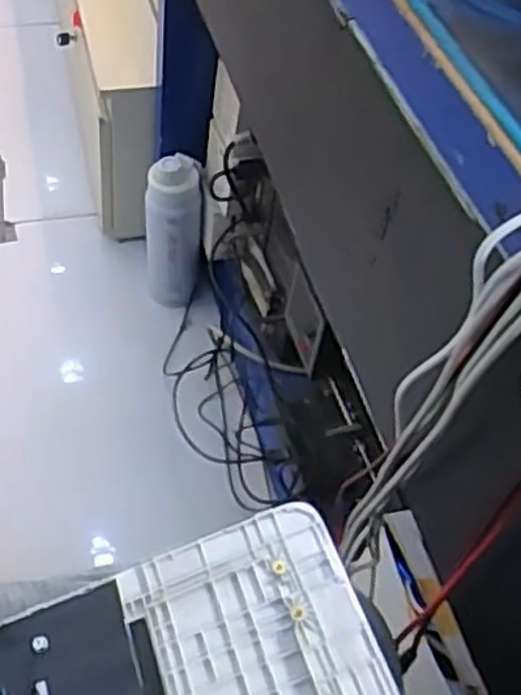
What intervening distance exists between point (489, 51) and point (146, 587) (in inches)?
10.39

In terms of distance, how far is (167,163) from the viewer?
106.2 centimetres

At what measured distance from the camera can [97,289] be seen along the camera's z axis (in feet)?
4.53

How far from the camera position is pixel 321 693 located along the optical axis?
27.5 centimetres

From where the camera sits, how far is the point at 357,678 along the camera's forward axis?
10.88 inches

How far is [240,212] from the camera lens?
3.427 ft

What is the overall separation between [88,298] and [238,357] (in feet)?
1.35

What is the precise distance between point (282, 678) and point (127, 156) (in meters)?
1.03

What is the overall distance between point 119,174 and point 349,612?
3.408ft

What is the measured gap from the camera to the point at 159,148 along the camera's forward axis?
1.12m

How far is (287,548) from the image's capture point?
300 mm

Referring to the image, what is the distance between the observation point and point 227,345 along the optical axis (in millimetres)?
1087

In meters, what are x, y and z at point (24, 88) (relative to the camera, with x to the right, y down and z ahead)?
(-0.601, -0.659, 1.929)

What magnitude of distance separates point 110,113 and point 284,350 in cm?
42.8

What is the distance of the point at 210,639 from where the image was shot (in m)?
0.29

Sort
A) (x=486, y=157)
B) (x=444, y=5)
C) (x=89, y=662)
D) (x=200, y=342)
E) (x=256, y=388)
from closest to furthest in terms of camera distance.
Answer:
(x=89, y=662), (x=486, y=157), (x=444, y=5), (x=256, y=388), (x=200, y=342)

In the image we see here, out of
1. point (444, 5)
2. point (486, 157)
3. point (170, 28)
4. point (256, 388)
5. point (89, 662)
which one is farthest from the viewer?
point (256, 388)

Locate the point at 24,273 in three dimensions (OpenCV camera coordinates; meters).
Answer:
(-0.408, -0.127, 1.343)

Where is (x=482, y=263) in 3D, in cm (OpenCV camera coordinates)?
(8.4, -3.3, 31.1)

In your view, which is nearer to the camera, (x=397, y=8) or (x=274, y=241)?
(x=397, y=8)

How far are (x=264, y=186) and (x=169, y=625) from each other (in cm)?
76.5

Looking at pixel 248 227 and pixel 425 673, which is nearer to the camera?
pixel 425 673

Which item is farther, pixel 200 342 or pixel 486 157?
pixel 200 342
